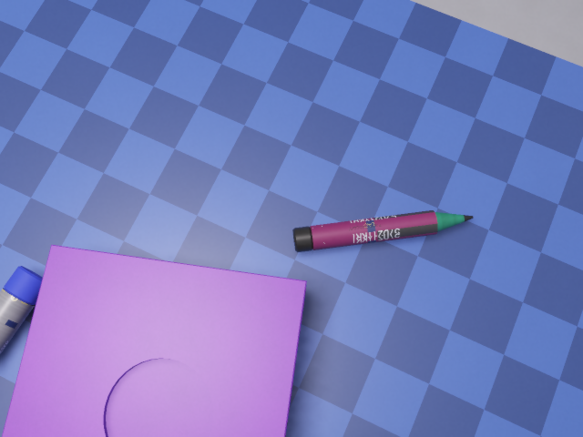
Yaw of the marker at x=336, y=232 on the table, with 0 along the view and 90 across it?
85 degrees
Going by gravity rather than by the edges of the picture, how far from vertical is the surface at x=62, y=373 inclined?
90 degrees
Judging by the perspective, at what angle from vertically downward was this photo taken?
15 degrees
